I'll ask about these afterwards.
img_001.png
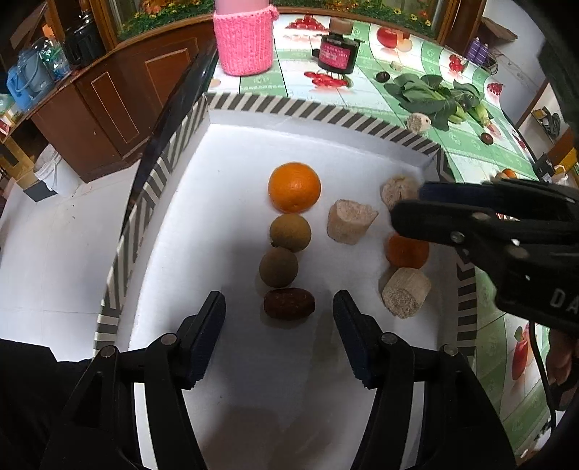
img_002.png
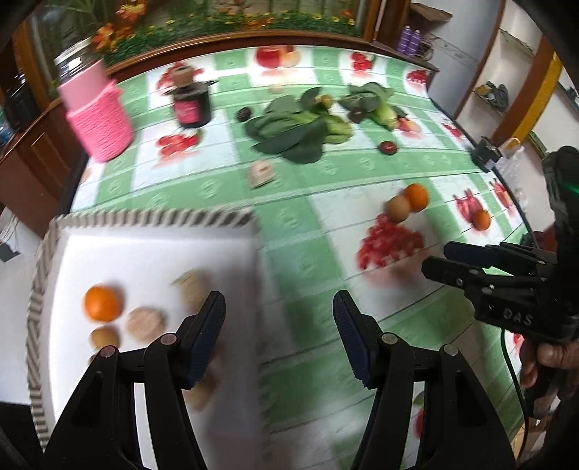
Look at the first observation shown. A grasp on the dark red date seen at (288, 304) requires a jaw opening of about 0.7 in.
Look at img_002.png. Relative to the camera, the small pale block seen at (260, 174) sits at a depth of 8.2 in.
